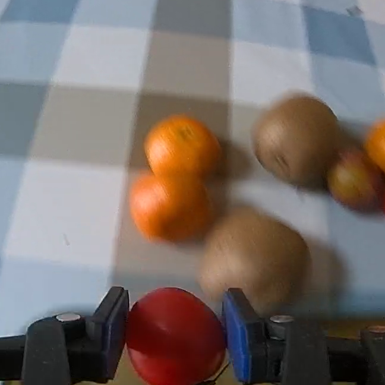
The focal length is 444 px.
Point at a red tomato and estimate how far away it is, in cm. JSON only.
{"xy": [176, 340], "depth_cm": 13.7}
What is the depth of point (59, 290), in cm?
23.9
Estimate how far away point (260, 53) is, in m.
0.336
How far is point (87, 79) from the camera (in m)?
0.308
